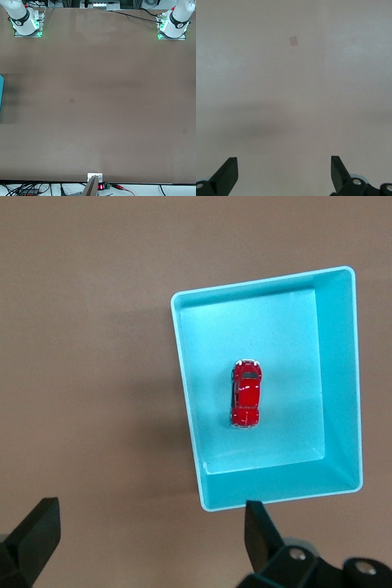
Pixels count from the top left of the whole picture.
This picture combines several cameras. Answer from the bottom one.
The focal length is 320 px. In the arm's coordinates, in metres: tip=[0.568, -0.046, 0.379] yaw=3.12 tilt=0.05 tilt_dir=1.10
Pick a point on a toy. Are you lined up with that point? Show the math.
Toy: pixel (246, 394)
Going straight down, the gripper lands at: (172, 391)
Offset right in the image ≈ 0.117 m
Offset up in the image ≈ 0.001 m
Image right, in the arm's axes = (cos(yaw), sin(yaw)) = (cos(3.12), sin(3.12)) = (-1.000, 0.022)
Image up, in the arm's axes = (-sin(yaw), cos(yaw)) = (-0.022, -1.000)
Move = offset right × image right + offset up × image up = 0.117 × (-1.000, 0.022) + 0.001 × (-0.022, -1.000) = (-0.117, 0.002) m
Goal = tip + move = (0.568, -0.046) + (-0.117, 0.002) = (0.451, -0.044) m
Length of the move = √((-0.117)² + 0.002²) = 0.117 m
Lined up (within 0.02 m)? 0.117 ≥ 0.02, so no
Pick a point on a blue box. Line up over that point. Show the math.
Blue box: pixel (342, 384)
Going straight down, the gripper lands at: (172, 391)
Offset right in the image ≈ 0.254 m
Offset up in the image ≈ 0.020 m
Image right, in the arm's axes = (cos(yaw), sin(yaw)) = (cos(3.12), sin(3.12)) = (-1.000, 0.022)
Image up, in the arm's axes = (-sin(yaw), cos(yaw)) = (-0.022, -1.000)
Move = offset right × image right + offset up × image up = 0.254 × (-1.000, 0.022) + 0.020 × (-0.022, -1.000) = (-0.254, -0.014) m
Goal = tip + move = (0.568, -0.046) + (-0.254, -0.014) = (0.314, -0.060) m
Length of the move = √((-0.254)² + (-0.014)²) = 0.254 m
Lined up to begin with (within 0.02 m)? 0.254 ≥ 0.02, so no
